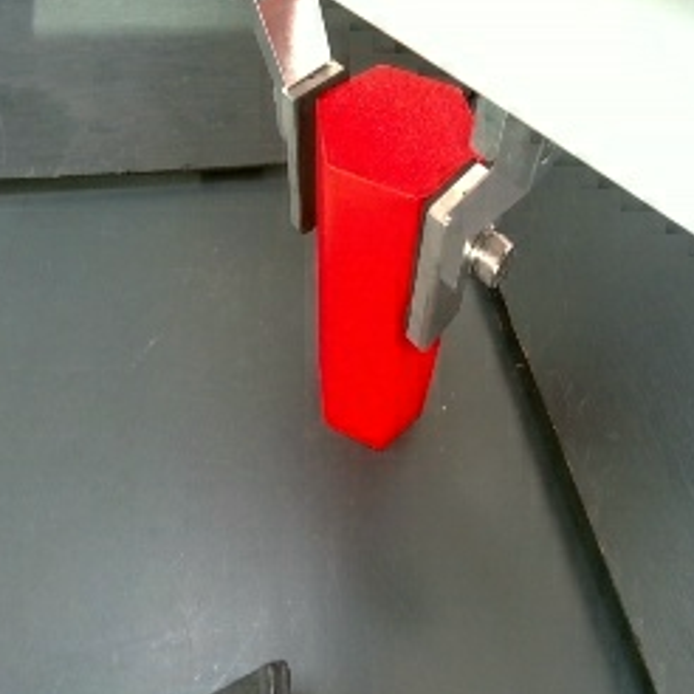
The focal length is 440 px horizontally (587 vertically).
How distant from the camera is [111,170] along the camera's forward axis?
0.248 meters

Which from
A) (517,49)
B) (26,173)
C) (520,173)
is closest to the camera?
(517,49)

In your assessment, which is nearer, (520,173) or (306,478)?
(520,173)

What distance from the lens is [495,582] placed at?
0.168 m

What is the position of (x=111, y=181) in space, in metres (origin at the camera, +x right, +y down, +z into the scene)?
(-0.139, -0.073, 0.257)

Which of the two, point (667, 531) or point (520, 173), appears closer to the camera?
point (520, 173)

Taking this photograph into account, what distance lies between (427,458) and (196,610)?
0.332 ft

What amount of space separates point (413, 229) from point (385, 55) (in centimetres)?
17.6

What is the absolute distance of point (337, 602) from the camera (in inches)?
6.36

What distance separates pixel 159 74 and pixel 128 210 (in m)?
0.059

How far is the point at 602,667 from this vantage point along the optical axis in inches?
6.19

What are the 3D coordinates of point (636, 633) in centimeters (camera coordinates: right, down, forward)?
(10.0, 7.4, 15.2)

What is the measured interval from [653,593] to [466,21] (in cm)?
15.6

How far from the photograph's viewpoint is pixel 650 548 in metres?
0.156

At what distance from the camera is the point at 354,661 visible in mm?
153

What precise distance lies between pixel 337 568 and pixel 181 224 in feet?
0.542

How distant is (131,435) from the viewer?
0.186 m

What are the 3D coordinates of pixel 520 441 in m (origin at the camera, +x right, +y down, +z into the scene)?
(0.077, 0.032, 0.198)

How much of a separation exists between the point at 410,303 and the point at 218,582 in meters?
0.104

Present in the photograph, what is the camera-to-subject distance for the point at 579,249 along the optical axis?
202 millimetres

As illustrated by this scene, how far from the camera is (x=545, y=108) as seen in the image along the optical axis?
7.2 cm

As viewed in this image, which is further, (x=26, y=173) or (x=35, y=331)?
(x=26, y=173)

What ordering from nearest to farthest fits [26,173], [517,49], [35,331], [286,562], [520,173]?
[517,49] → [520,173] → [286,562] → [35,331] → [26,173]
